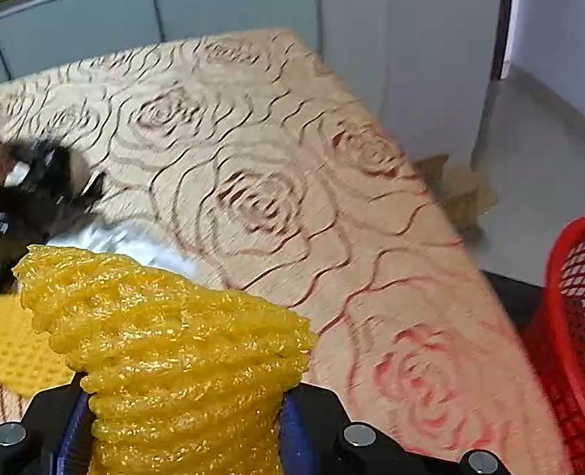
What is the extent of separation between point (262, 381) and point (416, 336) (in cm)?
11.9

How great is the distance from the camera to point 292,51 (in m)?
0.429

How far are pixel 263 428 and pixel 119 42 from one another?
3.020ft

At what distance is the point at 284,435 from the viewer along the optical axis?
9.3cm

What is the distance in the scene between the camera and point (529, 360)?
18.3cm

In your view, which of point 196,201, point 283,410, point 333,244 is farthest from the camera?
point 196,201

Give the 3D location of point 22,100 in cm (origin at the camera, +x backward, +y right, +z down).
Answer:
(-38.4, -28.7, -15.8)

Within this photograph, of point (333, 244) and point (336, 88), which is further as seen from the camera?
point (336, 88)

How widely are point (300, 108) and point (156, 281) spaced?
0.897 feet

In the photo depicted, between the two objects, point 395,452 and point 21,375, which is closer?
point 395,452

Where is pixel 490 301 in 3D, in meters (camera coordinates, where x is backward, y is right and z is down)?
(-0.208, 0.107, 0.032)

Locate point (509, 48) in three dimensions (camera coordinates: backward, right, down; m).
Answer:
(-1.920, 1.219, -0.978)

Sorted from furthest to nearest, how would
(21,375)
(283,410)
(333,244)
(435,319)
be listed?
(333,244) → (435,319) → (21,375) → (283,410)

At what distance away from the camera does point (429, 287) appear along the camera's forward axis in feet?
0.704

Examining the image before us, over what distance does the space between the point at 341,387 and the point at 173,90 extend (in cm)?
30.6

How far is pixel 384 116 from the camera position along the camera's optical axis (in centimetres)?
87.5

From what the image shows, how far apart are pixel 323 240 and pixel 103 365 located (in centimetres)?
16.5

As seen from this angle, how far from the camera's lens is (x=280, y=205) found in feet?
0.839

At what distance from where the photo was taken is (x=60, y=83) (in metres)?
0.405

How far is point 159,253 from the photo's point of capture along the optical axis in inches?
7.53

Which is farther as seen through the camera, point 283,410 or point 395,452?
point 283,410

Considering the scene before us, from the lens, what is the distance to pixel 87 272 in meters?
0.088

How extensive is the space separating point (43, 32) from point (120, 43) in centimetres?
17.4
